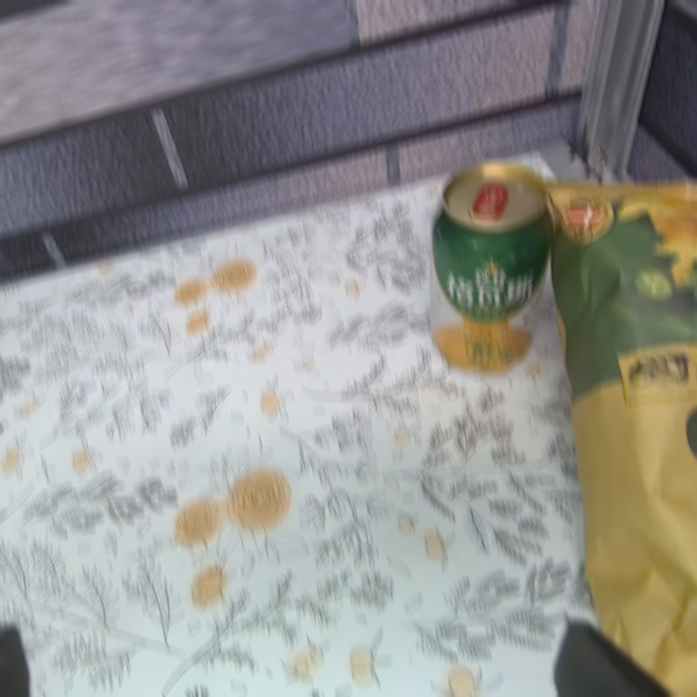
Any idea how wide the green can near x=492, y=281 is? 2.4 inches
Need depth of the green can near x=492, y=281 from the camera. 11.7 inches
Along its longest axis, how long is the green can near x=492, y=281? 4.7 inches
